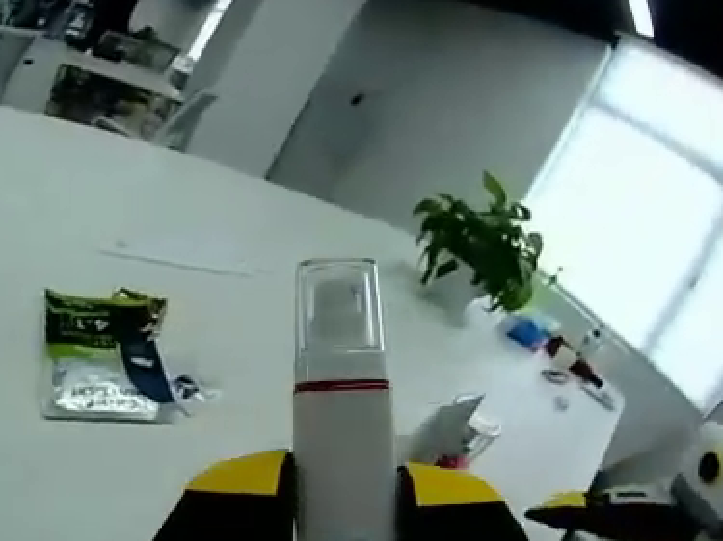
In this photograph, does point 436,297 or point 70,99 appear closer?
point 436,297

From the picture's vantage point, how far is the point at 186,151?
107.57 inches

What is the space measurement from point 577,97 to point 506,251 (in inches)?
81.73

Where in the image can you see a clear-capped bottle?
[342, 455]

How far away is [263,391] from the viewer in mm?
408

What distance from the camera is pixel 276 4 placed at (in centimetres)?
243.1

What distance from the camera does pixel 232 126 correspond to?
9.282ft

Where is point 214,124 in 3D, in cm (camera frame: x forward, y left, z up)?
(274.2, 105.6, 108.6)

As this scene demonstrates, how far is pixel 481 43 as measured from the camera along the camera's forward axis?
109.59 inches

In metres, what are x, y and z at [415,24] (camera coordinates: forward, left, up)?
(3.184, -0.526, 2.205)

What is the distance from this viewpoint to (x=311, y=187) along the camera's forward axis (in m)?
3.674

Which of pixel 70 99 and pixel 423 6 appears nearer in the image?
pixel 70 99

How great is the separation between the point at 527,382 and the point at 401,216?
2251 millimetres

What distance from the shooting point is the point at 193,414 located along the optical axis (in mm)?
325

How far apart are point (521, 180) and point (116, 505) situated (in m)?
2.736

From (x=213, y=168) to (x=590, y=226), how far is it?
219.4 centimetres

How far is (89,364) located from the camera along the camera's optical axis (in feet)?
0.950
